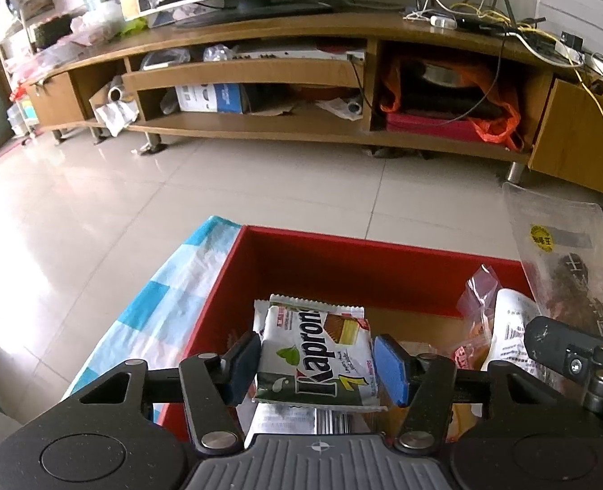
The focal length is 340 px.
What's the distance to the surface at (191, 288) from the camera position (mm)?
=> 309 mm
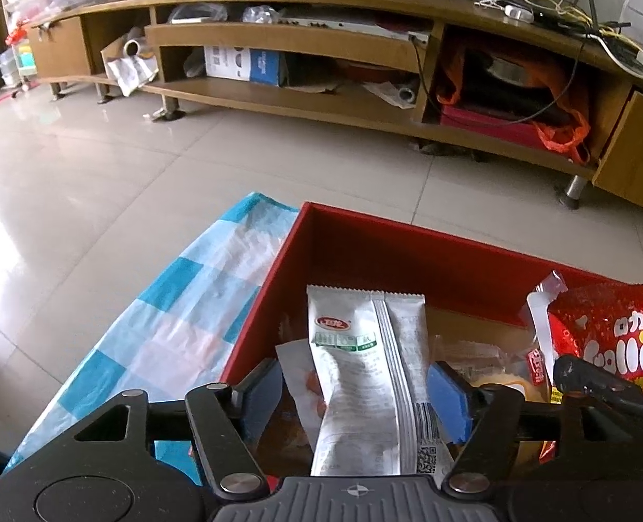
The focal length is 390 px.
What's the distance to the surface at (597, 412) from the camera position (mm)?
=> 71 mm
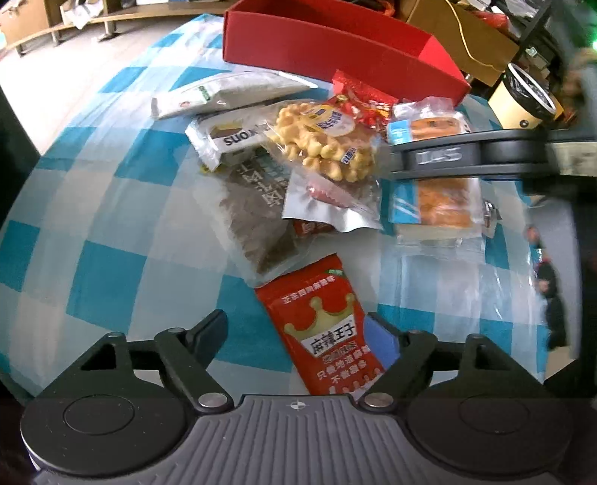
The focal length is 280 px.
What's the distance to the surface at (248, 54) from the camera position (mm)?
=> 261 mm
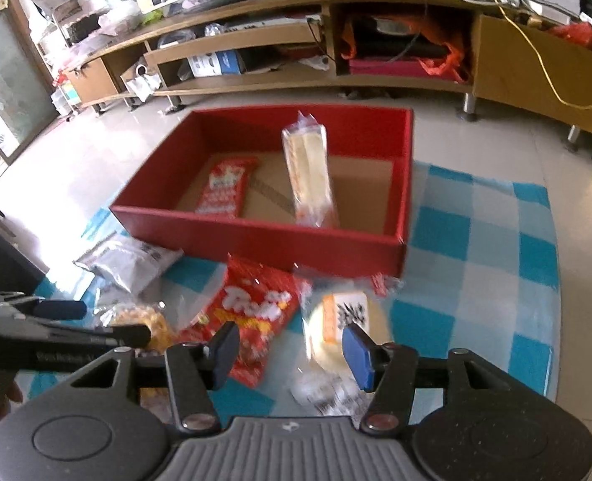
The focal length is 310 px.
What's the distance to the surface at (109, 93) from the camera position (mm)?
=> 1242 mm
